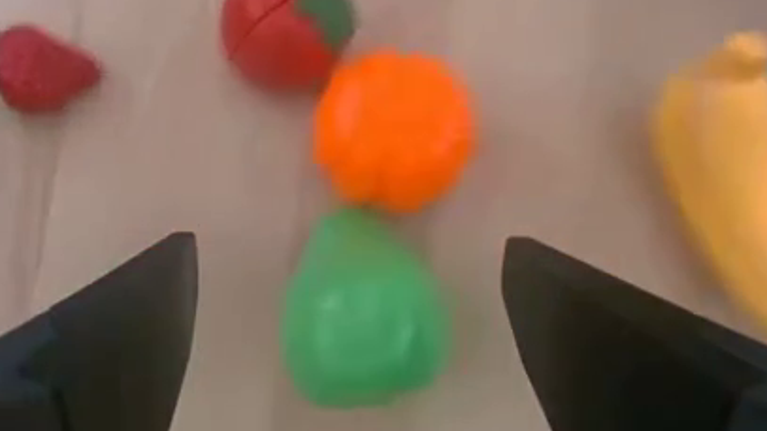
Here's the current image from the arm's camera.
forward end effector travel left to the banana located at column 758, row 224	5.9 centimeters.
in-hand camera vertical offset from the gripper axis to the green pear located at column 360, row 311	3.9 centimeters down.
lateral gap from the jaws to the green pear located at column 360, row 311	0.6 centimeters right.
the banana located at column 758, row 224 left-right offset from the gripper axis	11.8 centimeters right.
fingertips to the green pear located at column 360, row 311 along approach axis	4.7 centimeters.
